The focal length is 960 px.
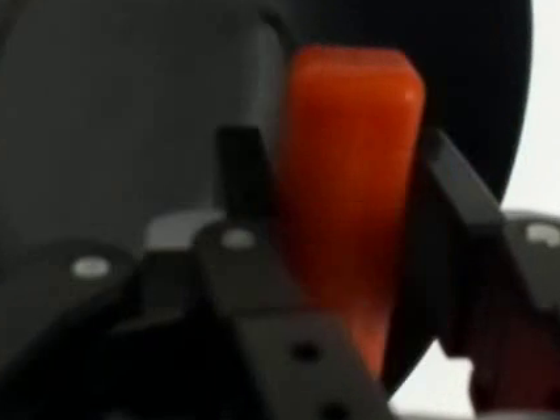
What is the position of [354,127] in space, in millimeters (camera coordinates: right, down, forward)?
(11, -12, 144)

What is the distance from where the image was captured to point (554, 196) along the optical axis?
394 millimetres

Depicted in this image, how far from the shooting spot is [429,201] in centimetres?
15.1

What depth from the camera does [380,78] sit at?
143 millimetres

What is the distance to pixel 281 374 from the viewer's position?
0.303ft

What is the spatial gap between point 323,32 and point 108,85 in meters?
0.06

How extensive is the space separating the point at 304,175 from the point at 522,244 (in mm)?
35

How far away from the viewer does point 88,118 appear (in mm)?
234

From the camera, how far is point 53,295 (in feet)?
0.37

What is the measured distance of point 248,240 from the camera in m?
0.13

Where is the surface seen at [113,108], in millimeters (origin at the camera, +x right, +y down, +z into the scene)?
(-42, -26, 237)

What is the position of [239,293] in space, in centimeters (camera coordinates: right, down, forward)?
(-0.5, 1.0, 11.4)

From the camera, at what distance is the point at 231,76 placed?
0.26 meters

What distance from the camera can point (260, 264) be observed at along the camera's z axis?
0.402 ft
